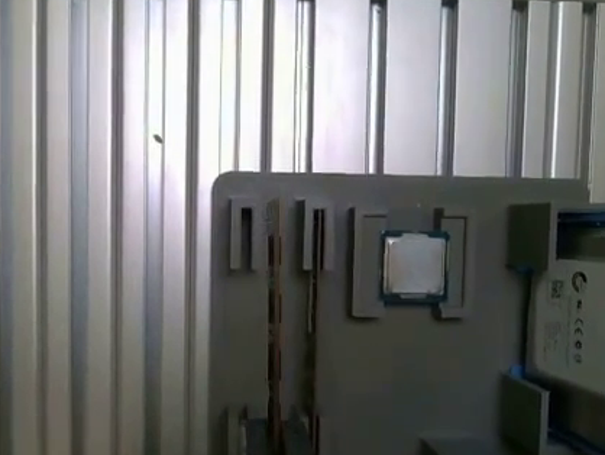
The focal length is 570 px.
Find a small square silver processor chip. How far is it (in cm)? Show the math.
Pixel: (414, 257)
Edges: (415, 232), (415, 302)
Apparent size = 302 − 232 = 70 px
True size ≈ 3.6 cm
Distance from the camera = focal length × true size / apparent size = 570 × 3.6 / 70 = 29.3 cm
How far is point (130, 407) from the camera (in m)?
0.311
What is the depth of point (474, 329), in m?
0.309
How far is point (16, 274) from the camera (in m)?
0.303
